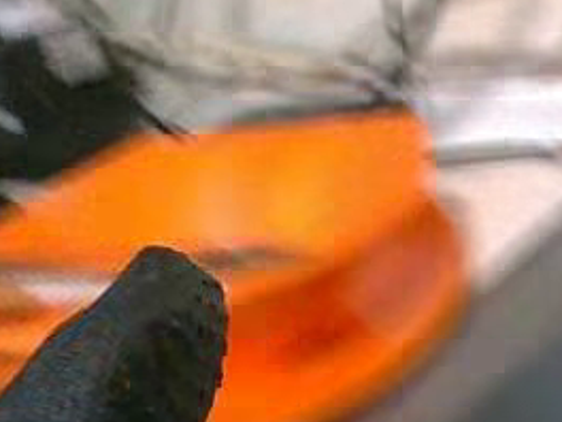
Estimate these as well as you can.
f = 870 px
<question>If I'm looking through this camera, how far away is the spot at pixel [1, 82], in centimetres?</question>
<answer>66.6</answer>
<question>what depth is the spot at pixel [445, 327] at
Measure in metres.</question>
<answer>0.311</answer>
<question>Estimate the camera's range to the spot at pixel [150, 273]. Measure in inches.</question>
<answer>3.8</answer>
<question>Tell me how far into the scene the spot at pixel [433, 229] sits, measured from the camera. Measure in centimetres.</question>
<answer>34.6</answer>
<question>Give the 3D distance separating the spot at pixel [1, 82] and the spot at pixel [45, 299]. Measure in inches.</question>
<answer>15.8</answer>
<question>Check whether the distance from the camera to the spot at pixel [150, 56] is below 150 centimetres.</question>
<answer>Yes</answer>
